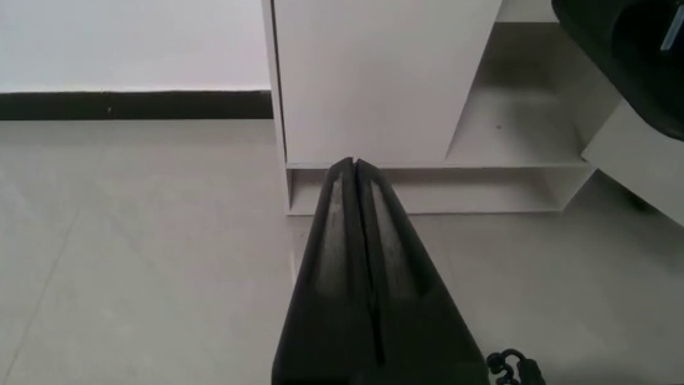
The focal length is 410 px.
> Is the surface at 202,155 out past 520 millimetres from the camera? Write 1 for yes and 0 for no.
1
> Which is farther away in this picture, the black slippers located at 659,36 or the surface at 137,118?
The surface at 137,118 sits farther back.
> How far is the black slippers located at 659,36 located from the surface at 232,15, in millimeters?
They're about 530 millimetres apart.
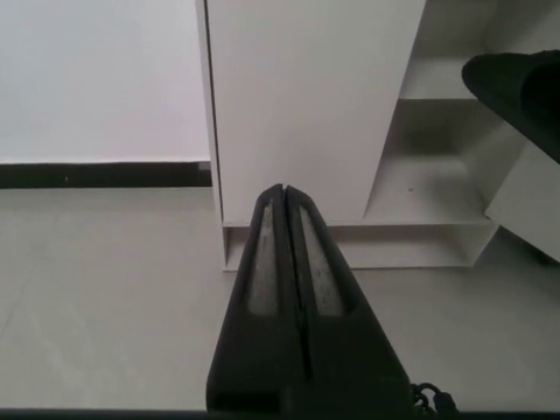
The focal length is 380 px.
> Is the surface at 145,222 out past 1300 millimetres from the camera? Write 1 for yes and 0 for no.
0
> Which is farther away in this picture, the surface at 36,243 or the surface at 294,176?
The surface at 36,243 sits farther back.
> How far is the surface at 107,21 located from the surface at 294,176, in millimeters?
They're about 389 millimetres apart.
